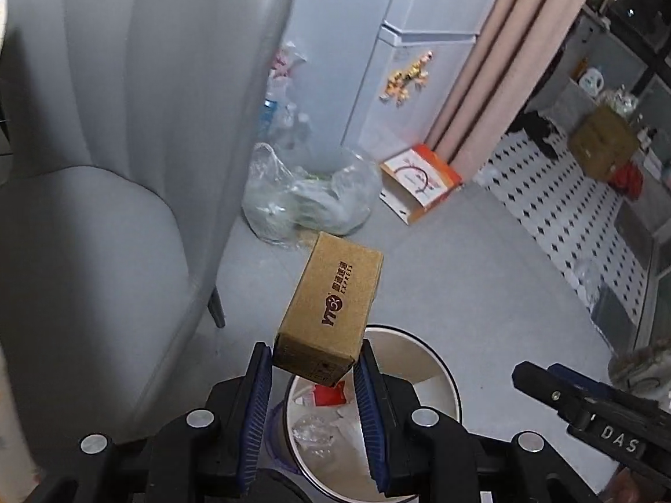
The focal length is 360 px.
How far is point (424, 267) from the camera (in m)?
1.059
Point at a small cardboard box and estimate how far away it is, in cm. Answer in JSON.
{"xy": [317, 345], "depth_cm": 10.6}
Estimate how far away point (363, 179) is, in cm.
82.4
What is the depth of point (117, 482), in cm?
5.9
